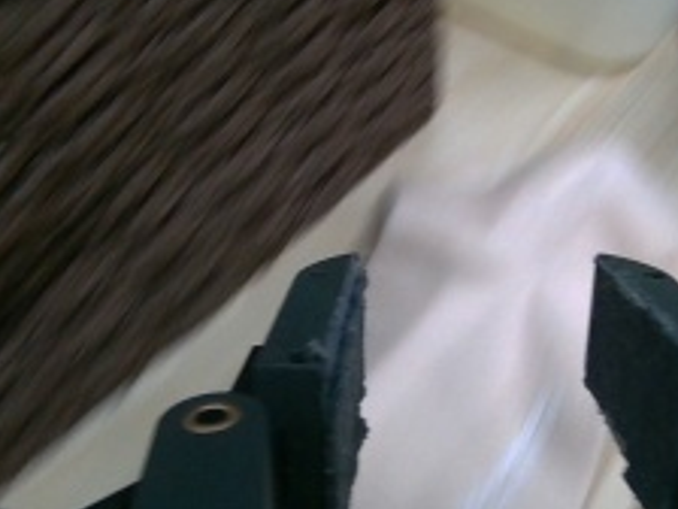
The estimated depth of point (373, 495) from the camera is 16.3cm.
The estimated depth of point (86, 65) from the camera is 12.3cm.
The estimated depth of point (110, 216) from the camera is 14.9cm.
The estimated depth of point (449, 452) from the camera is 16.6cm.
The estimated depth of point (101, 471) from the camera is 17.4cm.
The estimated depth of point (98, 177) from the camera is 14.0cm.
